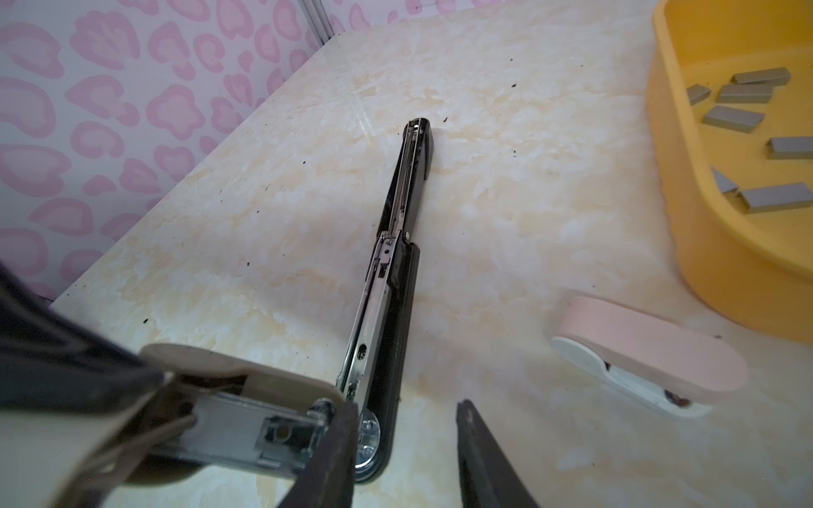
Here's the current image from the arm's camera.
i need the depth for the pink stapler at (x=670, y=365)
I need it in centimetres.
The pink stapler at (x=670, y=365) sits about 11.6 cm away.
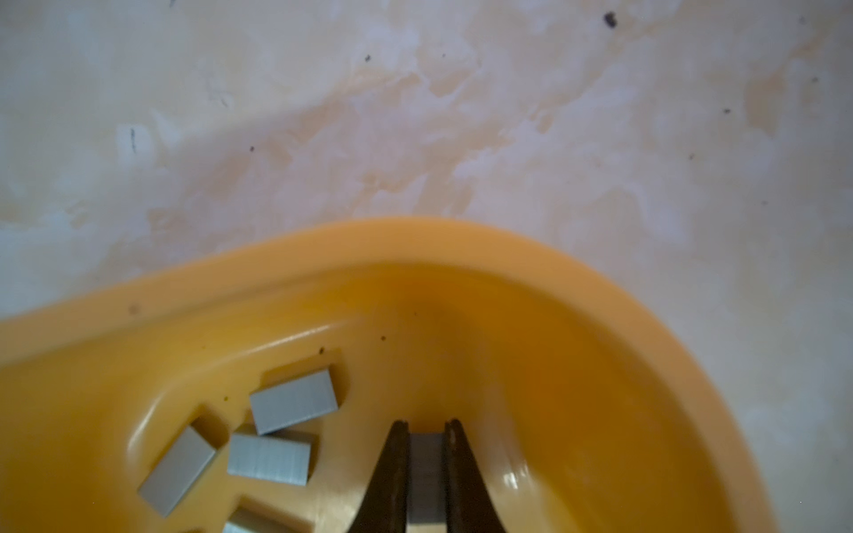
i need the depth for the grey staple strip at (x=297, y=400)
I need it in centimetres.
The grey staple strip at (x=297, y=400) sits about 9.7 cm away.
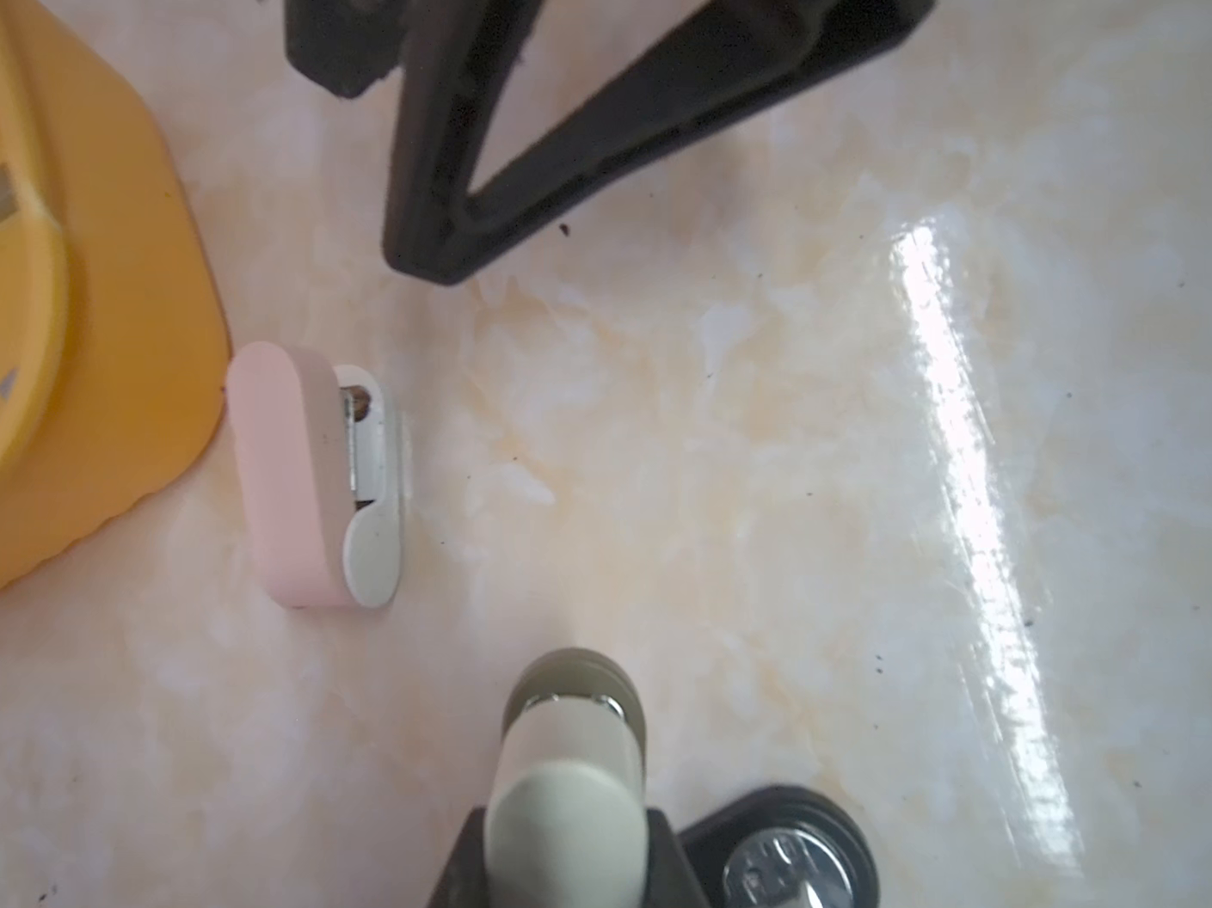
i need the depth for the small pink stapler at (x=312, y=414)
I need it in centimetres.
The small pink stapler at (x=312, y=414) sits about 14.2 cm away.
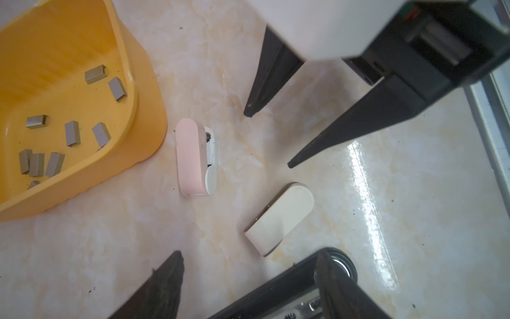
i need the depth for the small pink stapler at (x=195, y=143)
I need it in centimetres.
The small pink stapler at (x=195, y=143) sits about 15.4 cm away.
